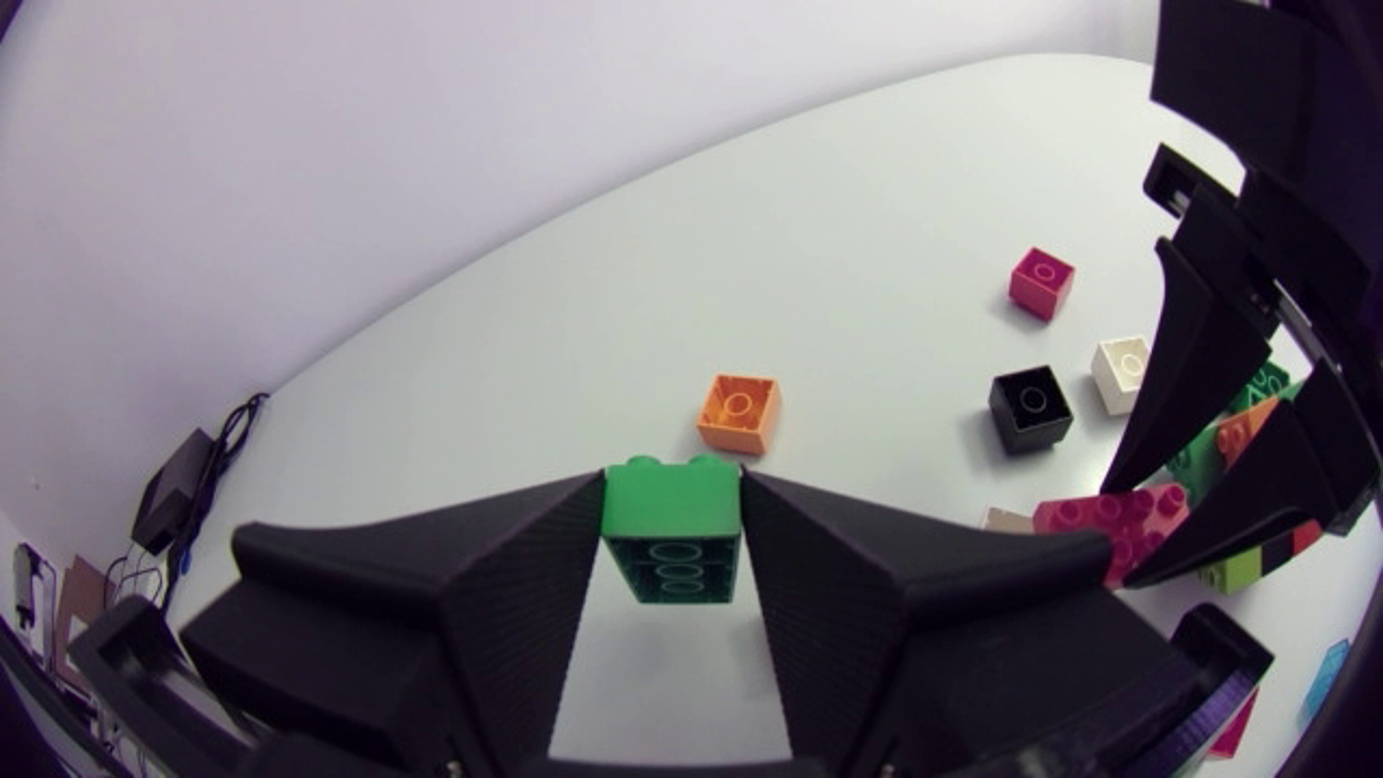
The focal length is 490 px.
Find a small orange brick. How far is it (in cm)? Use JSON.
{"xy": [737, 420], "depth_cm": 22.7}
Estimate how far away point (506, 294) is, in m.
0.423
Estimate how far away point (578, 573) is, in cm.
8.4
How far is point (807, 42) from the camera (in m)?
0.457
